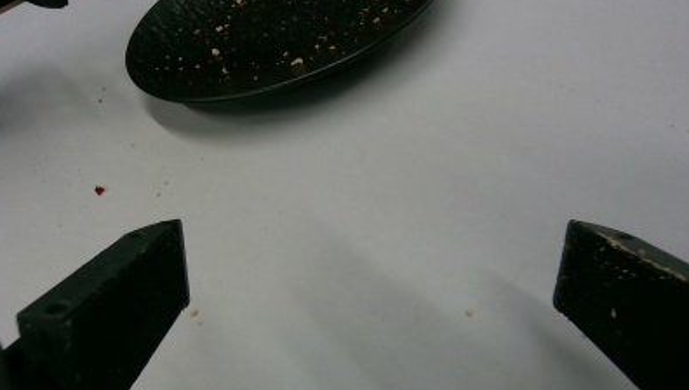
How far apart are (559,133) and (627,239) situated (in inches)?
3.43

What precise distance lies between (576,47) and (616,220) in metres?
0.093

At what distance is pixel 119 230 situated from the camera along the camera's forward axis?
6.87 inches

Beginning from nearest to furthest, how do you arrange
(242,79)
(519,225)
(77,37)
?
(519,225)
(242,79)
(77,37)

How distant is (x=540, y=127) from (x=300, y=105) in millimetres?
113

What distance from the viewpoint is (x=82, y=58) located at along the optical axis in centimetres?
31.2

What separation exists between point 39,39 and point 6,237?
11.13 inches

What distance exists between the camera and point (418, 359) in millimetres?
111

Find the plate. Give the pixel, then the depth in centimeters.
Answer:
(272,40), 22.8 centimeters

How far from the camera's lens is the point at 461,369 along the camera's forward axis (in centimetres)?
10.7

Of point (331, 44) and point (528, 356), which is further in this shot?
point (331, 44)

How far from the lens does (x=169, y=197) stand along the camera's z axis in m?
0.180

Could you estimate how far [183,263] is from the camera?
8.7 cm

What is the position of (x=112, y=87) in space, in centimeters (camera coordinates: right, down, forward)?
(-16.6, -7.7, 26.5)

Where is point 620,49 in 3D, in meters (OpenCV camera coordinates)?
(0.119, -0.063, 0.166)

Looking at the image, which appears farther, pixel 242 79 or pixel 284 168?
pixel 242 79

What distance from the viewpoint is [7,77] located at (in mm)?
330

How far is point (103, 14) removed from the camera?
0.363 meters
